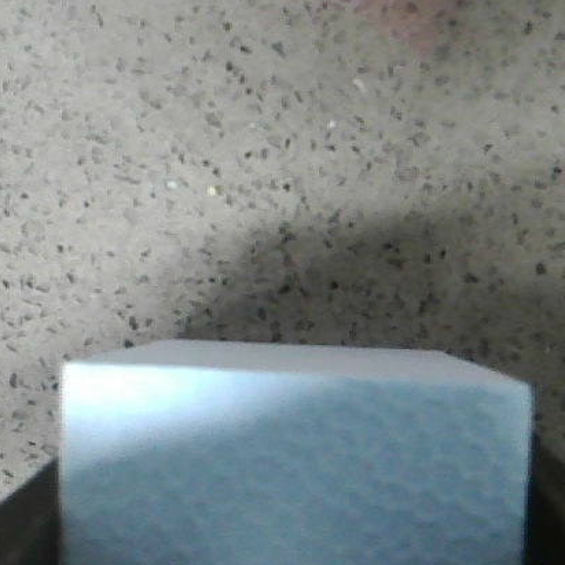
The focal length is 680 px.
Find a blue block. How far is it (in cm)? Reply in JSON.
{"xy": [250, 484], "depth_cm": 8.4}
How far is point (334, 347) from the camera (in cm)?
14.3
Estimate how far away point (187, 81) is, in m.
0.15
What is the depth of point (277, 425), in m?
0.09
